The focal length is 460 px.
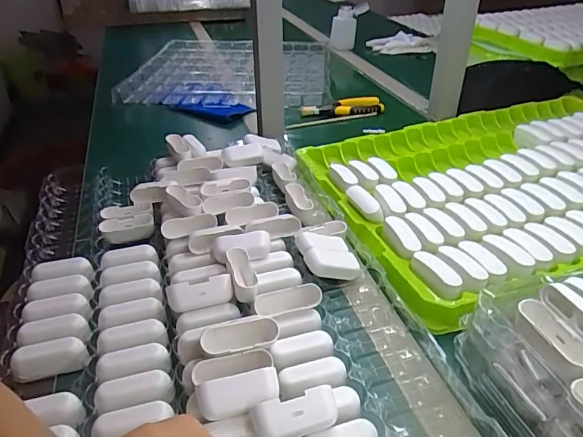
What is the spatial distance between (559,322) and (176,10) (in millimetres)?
1658

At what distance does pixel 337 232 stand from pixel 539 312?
23.7 centimetres

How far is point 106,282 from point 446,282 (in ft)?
1.18

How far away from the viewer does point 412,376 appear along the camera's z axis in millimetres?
418

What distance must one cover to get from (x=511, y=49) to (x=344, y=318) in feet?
2.88

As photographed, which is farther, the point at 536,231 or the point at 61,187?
the point at 61,187

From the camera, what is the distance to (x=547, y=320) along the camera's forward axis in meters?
0.38

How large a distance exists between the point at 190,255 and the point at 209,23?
1.45 meters

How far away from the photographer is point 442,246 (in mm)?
526

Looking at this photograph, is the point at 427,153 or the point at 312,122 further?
the point at 312,122

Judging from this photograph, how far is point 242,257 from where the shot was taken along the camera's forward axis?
502mm

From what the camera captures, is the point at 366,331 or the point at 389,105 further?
the point at 389,105

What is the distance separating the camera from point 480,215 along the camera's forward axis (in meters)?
0.58

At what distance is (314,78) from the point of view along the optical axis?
3.444 ft

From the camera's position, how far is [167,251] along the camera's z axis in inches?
21.21

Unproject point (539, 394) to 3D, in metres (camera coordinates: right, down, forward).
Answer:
(0.188, 0.134, 0.357)

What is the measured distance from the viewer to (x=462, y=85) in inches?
32.82

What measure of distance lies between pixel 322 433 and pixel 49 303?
0.31 m

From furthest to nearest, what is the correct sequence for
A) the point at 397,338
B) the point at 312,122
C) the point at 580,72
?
the point at 580,72 → the point at 312,122 → the point at 397,338

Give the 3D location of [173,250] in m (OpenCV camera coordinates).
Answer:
(-0.141, 0.038, 0.540)

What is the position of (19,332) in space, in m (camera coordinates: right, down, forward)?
(-0.261, 0.110, 0.431)

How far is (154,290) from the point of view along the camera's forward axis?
47.9 cm

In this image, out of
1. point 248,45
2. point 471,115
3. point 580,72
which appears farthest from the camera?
point 248,45
